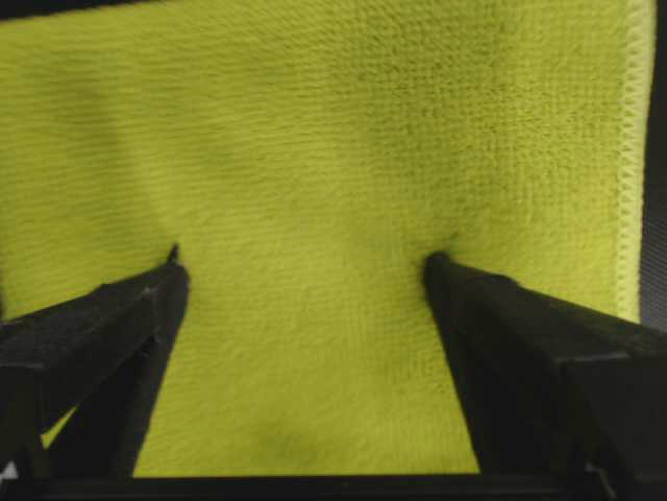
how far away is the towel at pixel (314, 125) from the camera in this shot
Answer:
about 13.3 centimetres
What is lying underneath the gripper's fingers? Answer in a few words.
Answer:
A cloth or towel
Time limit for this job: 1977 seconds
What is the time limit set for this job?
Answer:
The time limit for this job is 1977 seconds.
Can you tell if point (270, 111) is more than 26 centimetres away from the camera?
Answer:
no
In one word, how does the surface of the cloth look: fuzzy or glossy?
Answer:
Fuzzy
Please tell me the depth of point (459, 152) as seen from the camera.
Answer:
about 13.4 centimetres
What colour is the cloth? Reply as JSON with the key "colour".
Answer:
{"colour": "yellow"}
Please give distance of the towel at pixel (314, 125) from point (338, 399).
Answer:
about 6.2 centimetres
